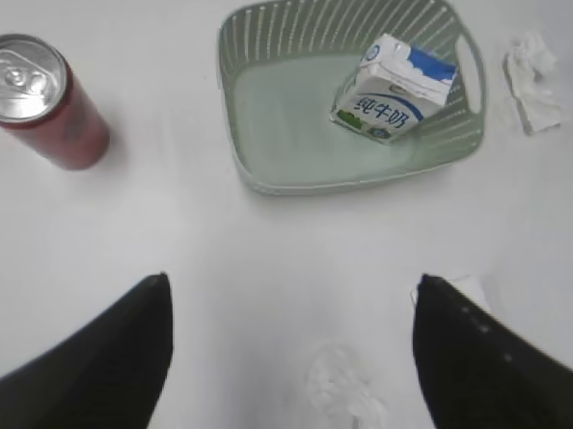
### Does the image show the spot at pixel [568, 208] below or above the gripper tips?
above

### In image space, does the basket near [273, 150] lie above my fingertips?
yes

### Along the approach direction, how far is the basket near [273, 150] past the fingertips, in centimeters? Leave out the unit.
32.8

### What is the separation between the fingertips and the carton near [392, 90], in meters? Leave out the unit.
0.272

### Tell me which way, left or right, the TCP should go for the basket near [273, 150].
left

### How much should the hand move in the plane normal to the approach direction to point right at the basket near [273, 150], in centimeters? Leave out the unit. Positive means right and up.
-1.5, -5.4

